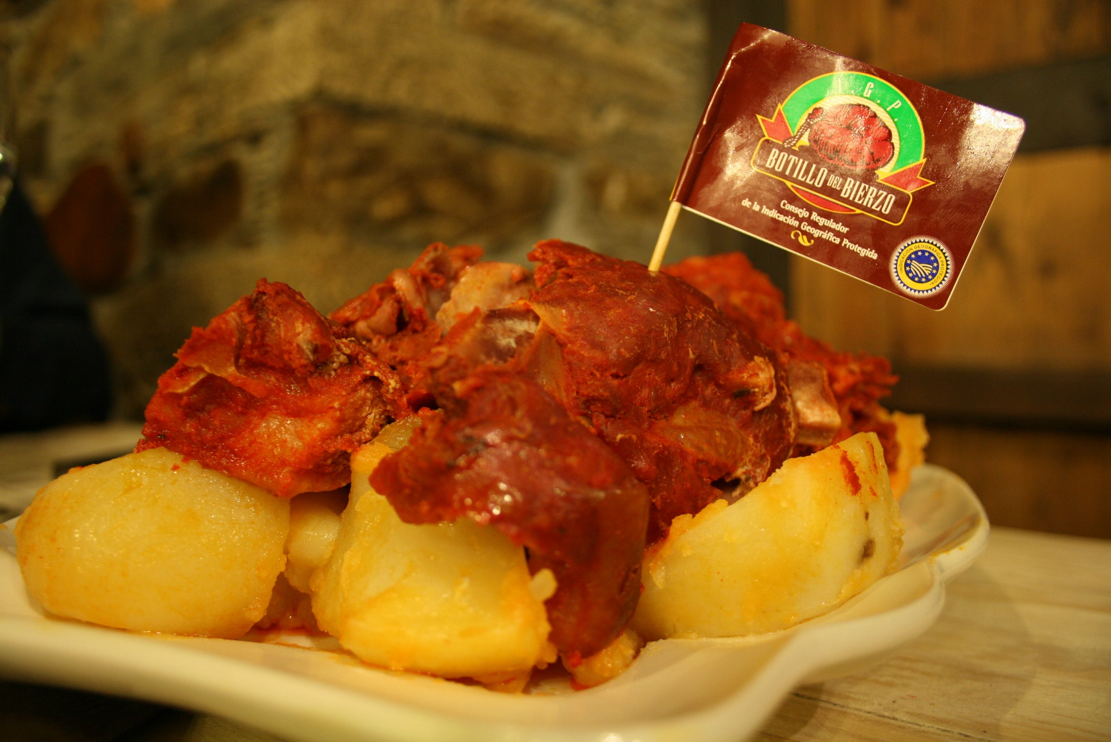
For the wooden toothpick at (664,236) versus the cooked meat chunk at (658,378), closer to the camera is the cooked meat chunk.
Looking at the boiled potato at (154,547) and the dark red flag label at (846,163), the one further back is the dark red flag label.
Looking through the camera, the spot at (602,346) is about 20.3cm away.
From where the picture was taken, the spot at (468,551) is about 18.3cm away.
Measured from the camera, the closer of the spot at (628,405) and the spot at (492,596) is the spot at (492,596).
